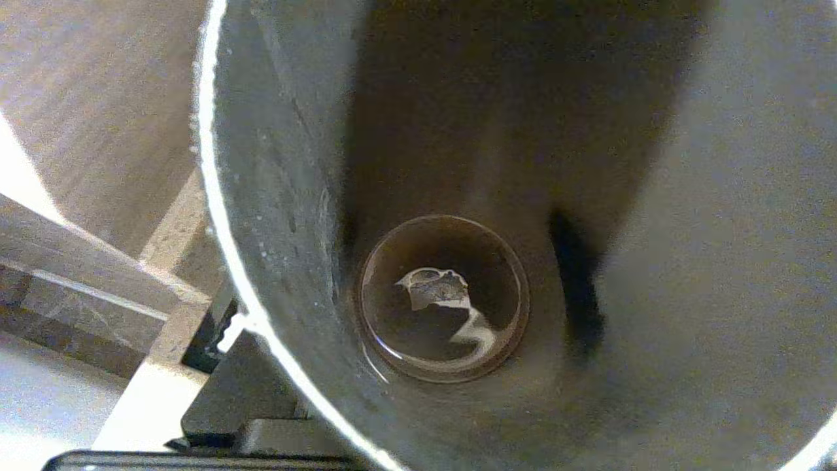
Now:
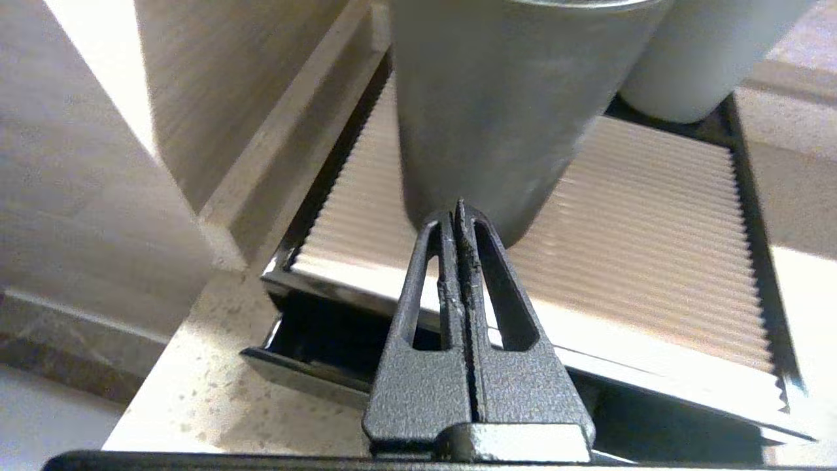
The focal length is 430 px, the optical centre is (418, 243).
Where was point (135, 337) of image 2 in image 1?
[149, 319]
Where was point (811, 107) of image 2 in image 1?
out of view
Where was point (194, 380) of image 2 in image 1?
[157, 425]
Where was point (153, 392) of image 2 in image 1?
[117, 437]
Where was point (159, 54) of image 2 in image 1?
[29, 104]
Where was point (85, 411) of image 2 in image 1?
[109, 393]
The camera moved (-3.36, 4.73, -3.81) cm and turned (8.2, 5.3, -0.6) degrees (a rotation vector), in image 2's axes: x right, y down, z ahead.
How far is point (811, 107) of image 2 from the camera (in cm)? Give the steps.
In image 1: out of view, so can't triangulate
Estimated depth ≈ 32.2 cm
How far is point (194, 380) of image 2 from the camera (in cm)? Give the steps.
In image 1: (157, 425)
Lens distortion: small
Without the rotation = (157, 425) rotated by (-8.2, -5.3, 0.6) degrees = (72, 515)
Disparity in y = 515 − 380 = 135 px
Pixels from centre = 515 − 243 = 272 px
Depth = (focal length × move down − pixels from centre × move ahead) ÷ disparity = (430 × 4.73 − 272 × (-3.81)) ÷ 135 = (2033.9 − (-1036.32)) ÷ 135 = 3070.22 ÷ 135 = 22.7 cm
